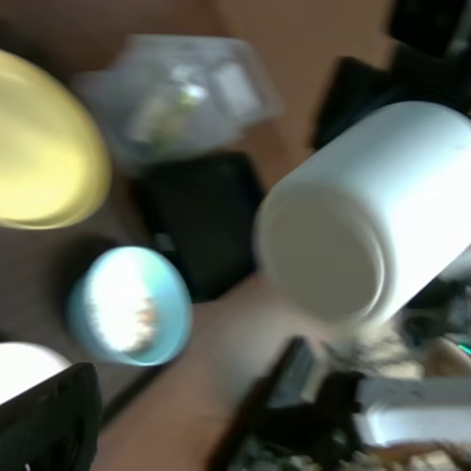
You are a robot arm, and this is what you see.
Distance from the claw tips to the bowl @ <132, 274> is estimated at thirty-nine centimetres.
